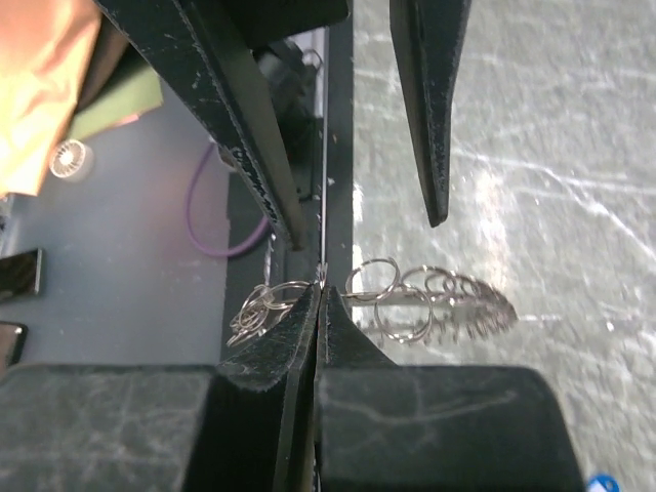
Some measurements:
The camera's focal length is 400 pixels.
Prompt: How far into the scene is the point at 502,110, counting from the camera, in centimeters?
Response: 47.5 centimetres

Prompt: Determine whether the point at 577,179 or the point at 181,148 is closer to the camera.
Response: The point at 577,179

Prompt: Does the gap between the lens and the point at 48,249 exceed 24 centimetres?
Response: Yes

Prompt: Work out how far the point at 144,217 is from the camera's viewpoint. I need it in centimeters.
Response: 55.1 centimetres

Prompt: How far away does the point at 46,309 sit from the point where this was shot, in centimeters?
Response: 54.9 centimetres

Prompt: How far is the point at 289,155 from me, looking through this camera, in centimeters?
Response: 52.2 centimetres

